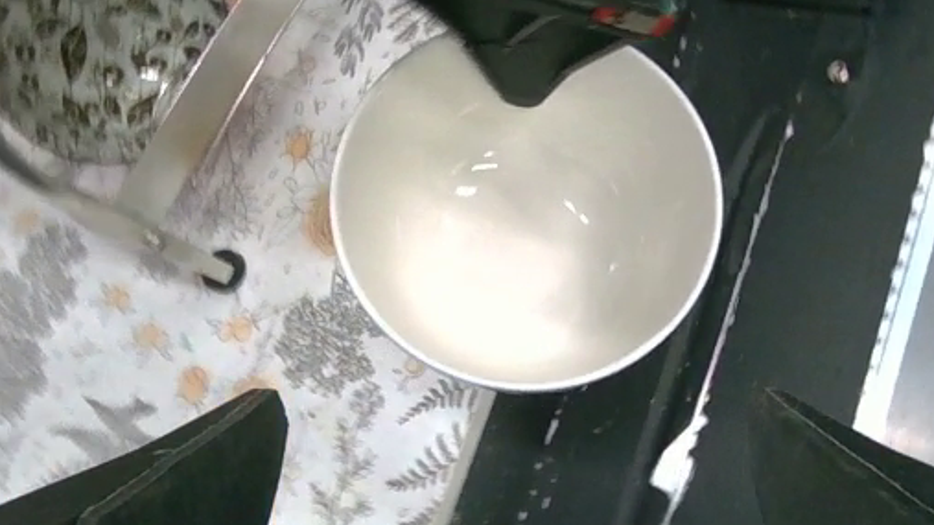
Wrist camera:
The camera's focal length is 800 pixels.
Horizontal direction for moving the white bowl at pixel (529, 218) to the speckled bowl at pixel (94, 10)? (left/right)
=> left
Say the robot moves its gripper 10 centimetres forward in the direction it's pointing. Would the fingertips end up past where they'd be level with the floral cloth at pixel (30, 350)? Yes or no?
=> no
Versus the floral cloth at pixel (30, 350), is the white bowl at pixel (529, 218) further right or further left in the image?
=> right
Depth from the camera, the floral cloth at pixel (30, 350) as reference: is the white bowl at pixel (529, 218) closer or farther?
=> closer
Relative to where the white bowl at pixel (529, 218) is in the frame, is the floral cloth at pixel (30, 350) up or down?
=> down
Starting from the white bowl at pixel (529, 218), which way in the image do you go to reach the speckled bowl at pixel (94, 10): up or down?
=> up
